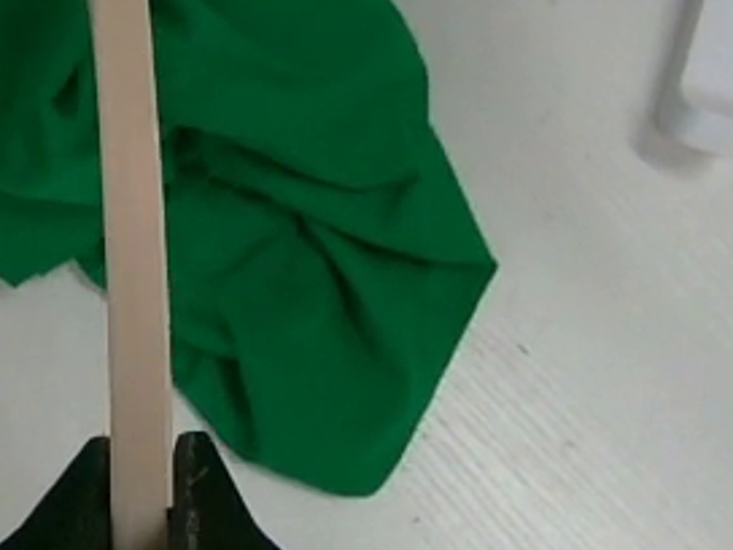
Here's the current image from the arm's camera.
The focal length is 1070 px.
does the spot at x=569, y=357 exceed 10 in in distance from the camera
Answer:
Yes
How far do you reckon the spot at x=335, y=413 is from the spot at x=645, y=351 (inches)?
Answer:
4.9 in
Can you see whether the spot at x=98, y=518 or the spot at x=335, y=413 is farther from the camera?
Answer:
The spot at x=335, y=413
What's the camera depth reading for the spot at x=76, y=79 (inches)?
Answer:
12.8 in
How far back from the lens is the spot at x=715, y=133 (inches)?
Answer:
16.5 in
